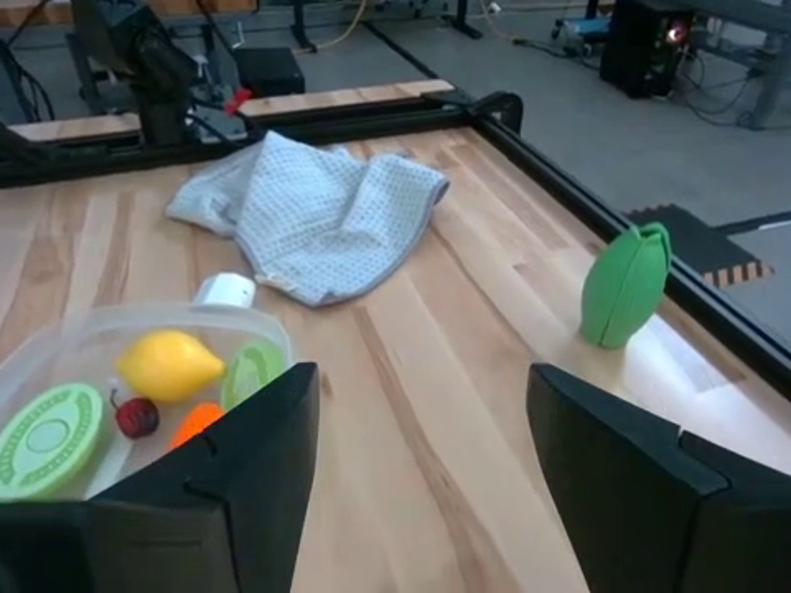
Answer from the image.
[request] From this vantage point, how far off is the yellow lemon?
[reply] Approximately 12.4 inches.
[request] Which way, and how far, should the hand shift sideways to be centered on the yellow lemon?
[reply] 5.5 inches to the left to line up with the yellow lemon.
